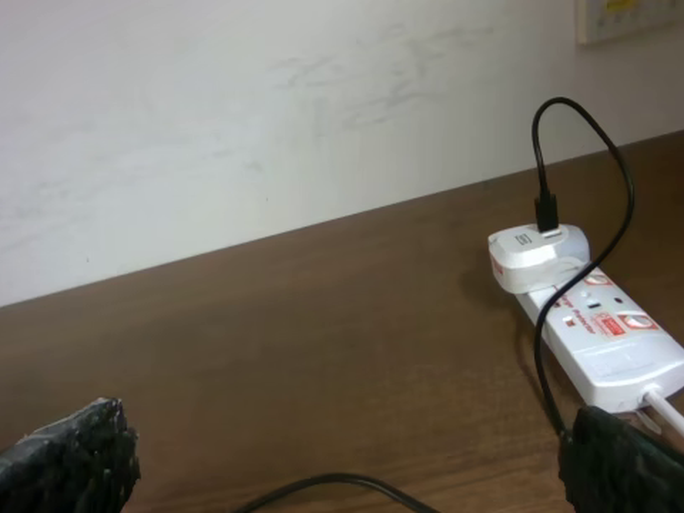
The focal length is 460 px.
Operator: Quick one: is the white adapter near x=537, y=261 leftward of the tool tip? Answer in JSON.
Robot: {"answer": false}
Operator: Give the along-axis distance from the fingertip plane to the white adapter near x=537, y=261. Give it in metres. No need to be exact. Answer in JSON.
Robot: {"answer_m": 0.24}
